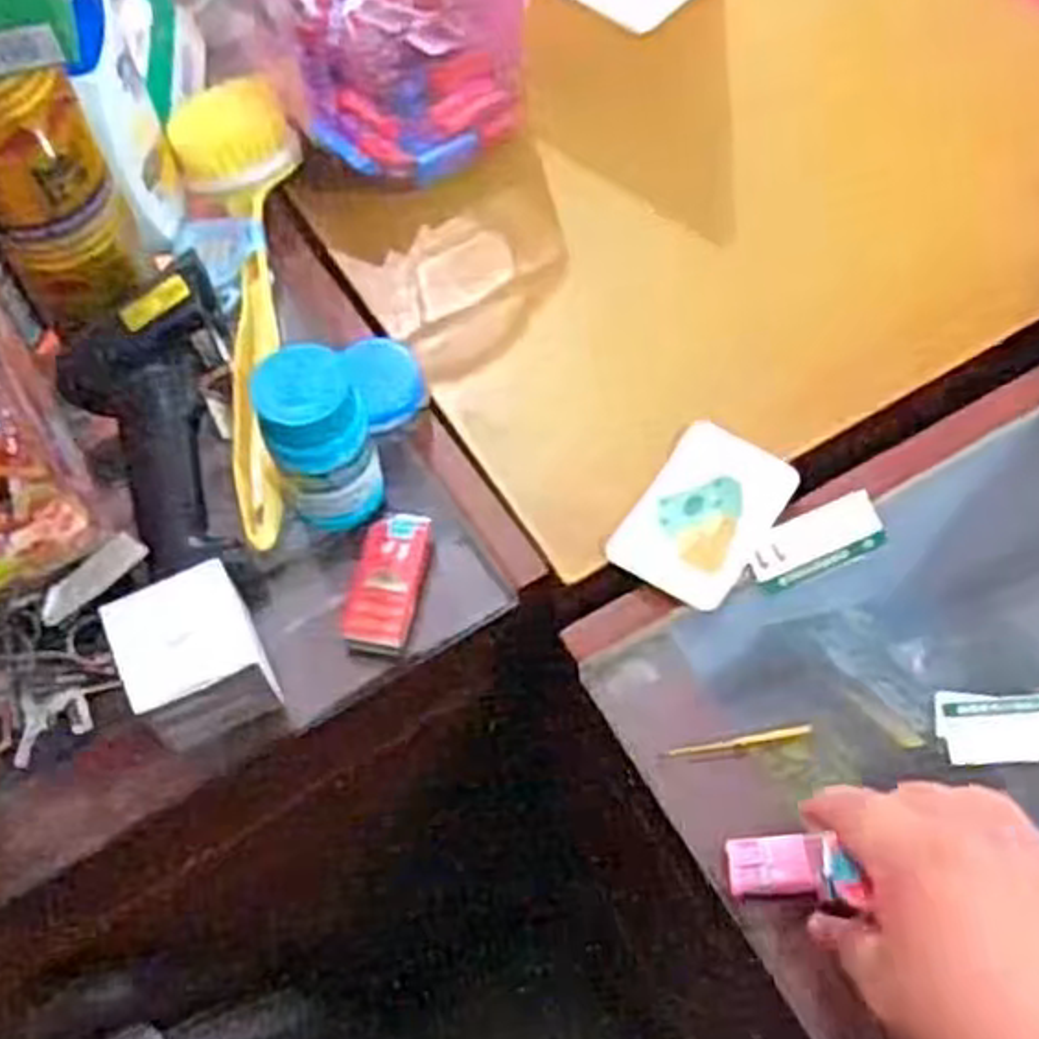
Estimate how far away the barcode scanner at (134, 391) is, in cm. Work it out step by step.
Endpoints: (101, 319), (217, 554)
True size ≈ 12.8 cm
Apparent size = √((217 - 101)² + (554 - 319)²) = 262 px
Focal length ≈ 1200 px
Distance = focal length × true size / apparent size = 1200 × 12.8 / 262 = 58.6 cm
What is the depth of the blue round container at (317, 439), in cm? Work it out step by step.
Endpoints: (281, 346), (358, 530)
True size ≈ 9.3 cm
Apparent size = √((358 - 281)² + (530 - 346)²) = 199 px
Distance = focal length × true size / apparent size = 1200 × 9.3 / 199 = 56.1 cm
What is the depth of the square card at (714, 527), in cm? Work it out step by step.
Endpoints: (748, 441), (655, 589)
True size ≈ 8.3 cm
Apparent size = √((748 - 655)² + (589 - 441)²) = 175 px
Distance = focal length × true size / apparent size = 1200 × 8.3 / 175 = 56.9 cm
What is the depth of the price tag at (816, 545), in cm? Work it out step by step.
Endpoints: (749, 571), (878, 513)
True size ≈ 6.7 cm
Apparent size = √((878 - 749)² + (571 - 513)²) = 141 px
Distance = focal length × true size / apparent size = 1200 × 6.7 / 141 = 57.0 cm
